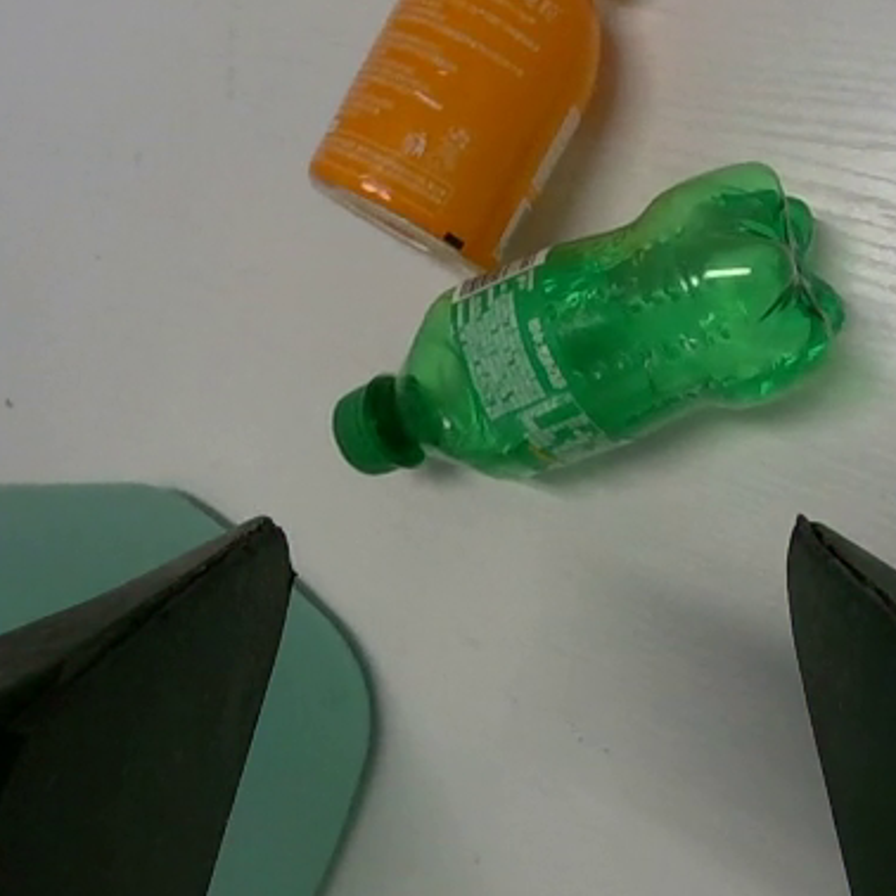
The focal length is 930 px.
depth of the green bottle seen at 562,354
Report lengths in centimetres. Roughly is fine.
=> 24 cm
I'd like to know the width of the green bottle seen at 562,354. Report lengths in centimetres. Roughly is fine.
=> 6 cm
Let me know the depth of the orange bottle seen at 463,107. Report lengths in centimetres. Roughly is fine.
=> 25 cm
